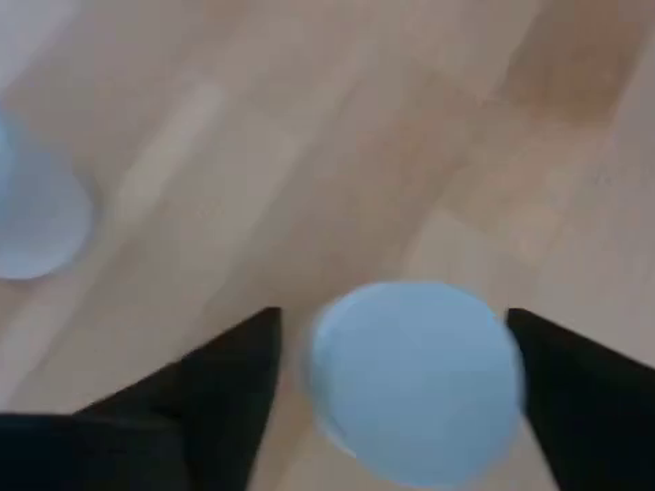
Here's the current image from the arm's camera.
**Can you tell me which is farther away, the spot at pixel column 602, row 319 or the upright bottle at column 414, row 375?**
The farther one is the spot at pixel column 602, row 319.

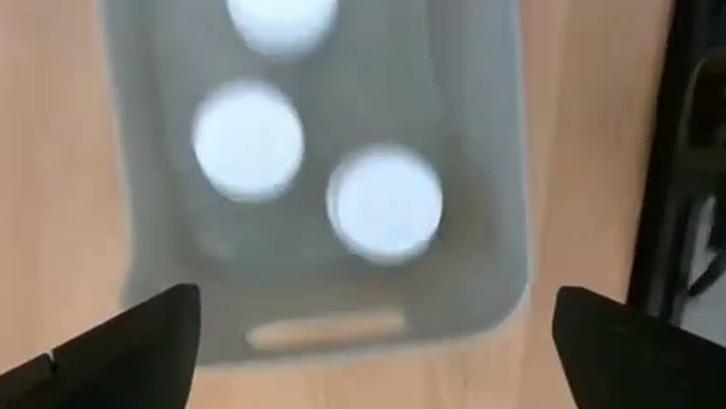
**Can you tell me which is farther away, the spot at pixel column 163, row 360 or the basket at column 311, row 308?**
The farther one is the basket at column 311, row 308.

